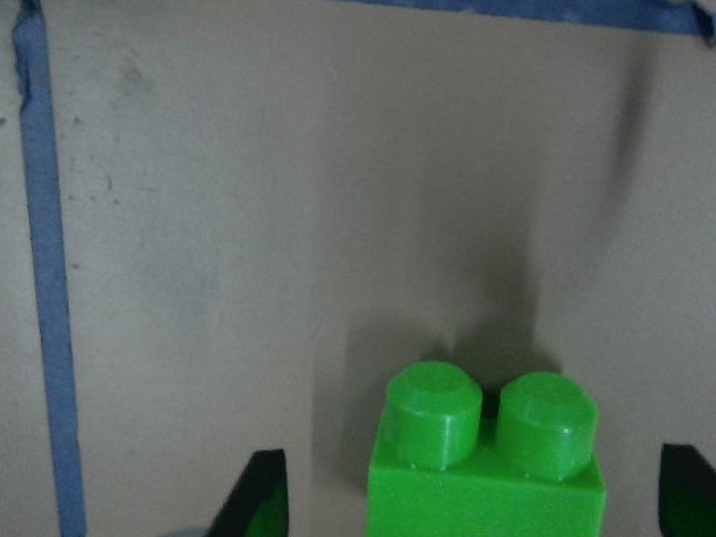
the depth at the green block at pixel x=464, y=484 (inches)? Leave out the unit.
6.3
